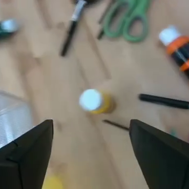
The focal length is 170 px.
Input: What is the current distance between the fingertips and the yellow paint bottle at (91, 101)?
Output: 98 mm.
